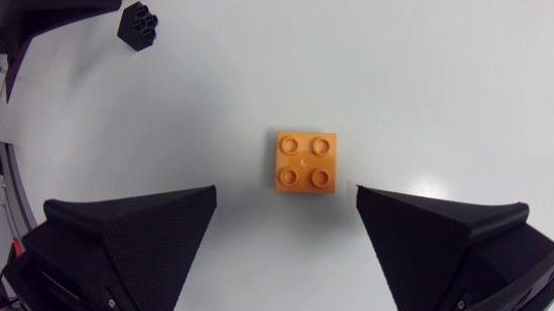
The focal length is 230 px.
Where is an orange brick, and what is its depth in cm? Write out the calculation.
Location: (306, 161)
Edge pixels: (274, 162), (335, 162)
Apparent span = 335 − 274 = 61 px
True span ≈ 3.2 cm
Depth = focal length × true span ÷ apparent span = 230 × 3.2 ÷ 61 = 12.1 cm
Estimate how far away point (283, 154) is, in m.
0.12
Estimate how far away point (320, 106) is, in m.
0.14
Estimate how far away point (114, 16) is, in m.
0.18
